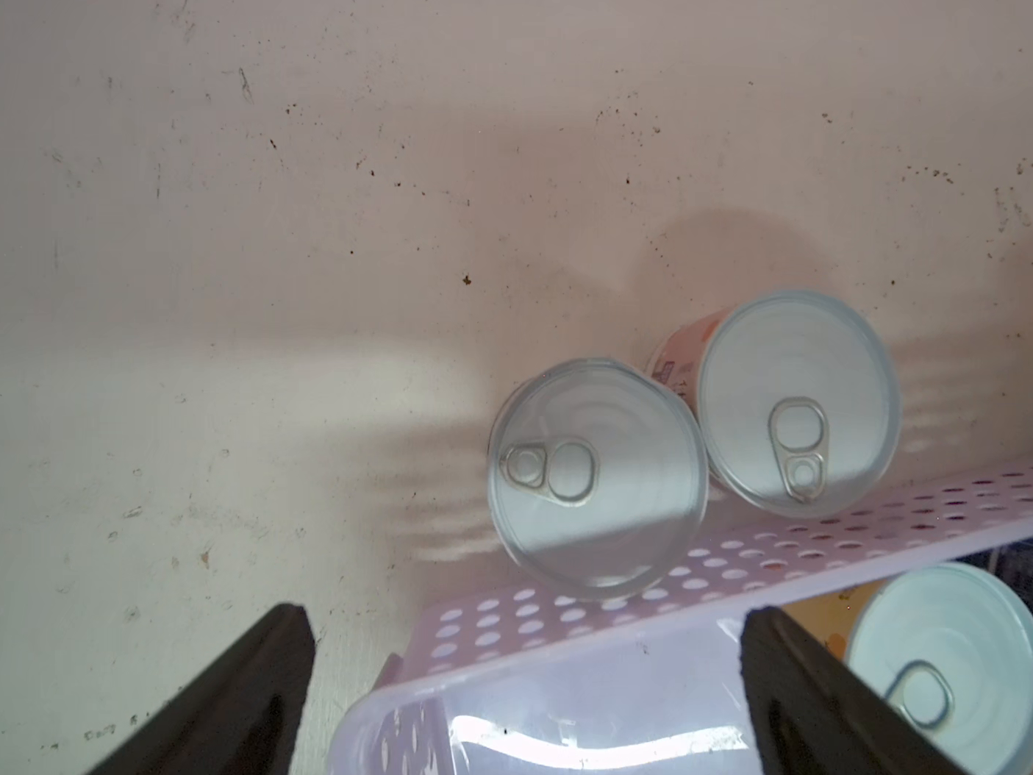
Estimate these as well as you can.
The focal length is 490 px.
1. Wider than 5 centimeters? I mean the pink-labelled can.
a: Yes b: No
a
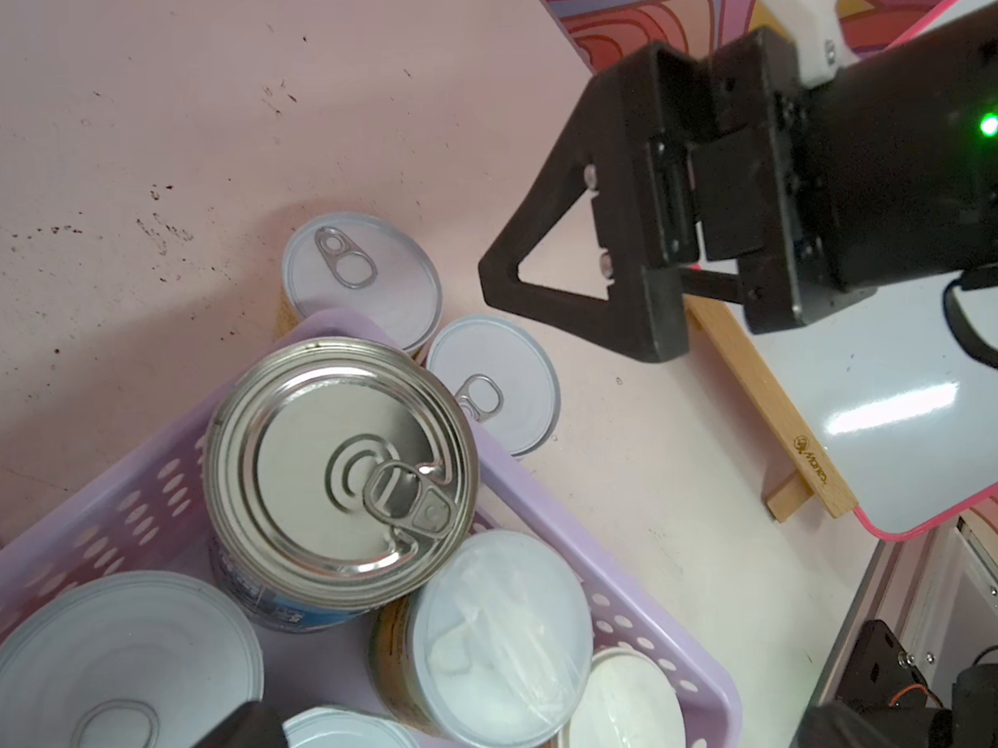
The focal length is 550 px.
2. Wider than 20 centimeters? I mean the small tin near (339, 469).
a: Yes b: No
b
